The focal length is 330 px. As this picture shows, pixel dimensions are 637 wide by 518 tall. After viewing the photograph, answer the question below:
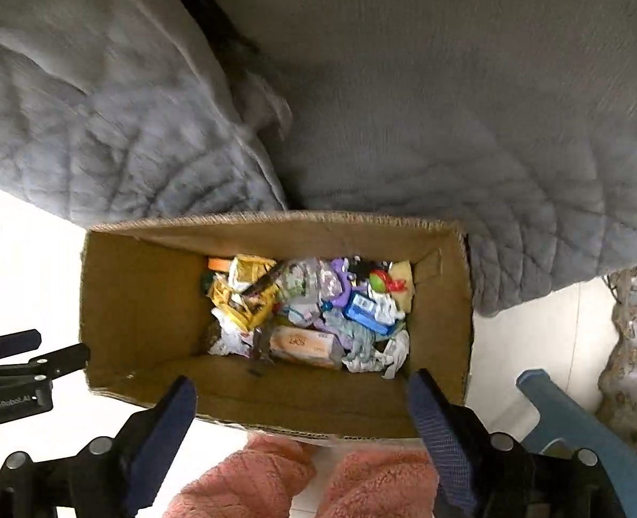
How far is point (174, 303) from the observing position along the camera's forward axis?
481 millimetres

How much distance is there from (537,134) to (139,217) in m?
0.400

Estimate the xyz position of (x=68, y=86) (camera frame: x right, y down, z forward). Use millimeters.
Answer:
(-114, -85, 105)

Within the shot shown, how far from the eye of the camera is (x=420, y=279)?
0.445 meters

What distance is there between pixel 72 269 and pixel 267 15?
3.154ft

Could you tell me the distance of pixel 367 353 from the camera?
0.514 metres

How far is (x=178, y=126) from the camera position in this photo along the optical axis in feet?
0.526

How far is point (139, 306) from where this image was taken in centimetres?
39.6

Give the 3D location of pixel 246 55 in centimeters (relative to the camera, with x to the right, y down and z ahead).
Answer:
(-2.5, -7.6, 10.2)

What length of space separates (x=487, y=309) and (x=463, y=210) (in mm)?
283

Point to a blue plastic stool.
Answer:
[583, 431]

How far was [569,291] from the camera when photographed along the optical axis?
0.540 meters

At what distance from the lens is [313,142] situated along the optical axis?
178 mm

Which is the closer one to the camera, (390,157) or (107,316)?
(390,157)

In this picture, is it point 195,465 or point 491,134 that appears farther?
point 195,465

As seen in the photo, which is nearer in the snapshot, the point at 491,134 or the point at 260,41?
the point at 260,41

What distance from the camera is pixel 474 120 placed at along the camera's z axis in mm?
133

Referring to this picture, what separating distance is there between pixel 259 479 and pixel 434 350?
0.909 feet
